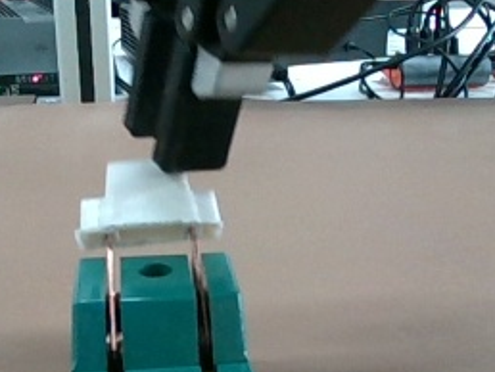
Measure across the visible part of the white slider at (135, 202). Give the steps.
True size ≈ 3.7 cm
Edge pixels: (81, 206), (215, 198)
Apparent size = √((215 − 81)² + (206 − 198)²) = 134 px
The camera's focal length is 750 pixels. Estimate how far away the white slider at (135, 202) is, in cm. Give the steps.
Distance = focal length × true size / apparent size = 750 × 3.7 / 134 = 20.7 cm
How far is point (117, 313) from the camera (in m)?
0.172
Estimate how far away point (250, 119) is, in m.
0.536
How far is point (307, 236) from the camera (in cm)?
33.3
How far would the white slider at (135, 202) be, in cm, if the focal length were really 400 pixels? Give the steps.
Distance = focal length × true size / apparent size = 400 × 3.7 / 134 = 11.0 cm
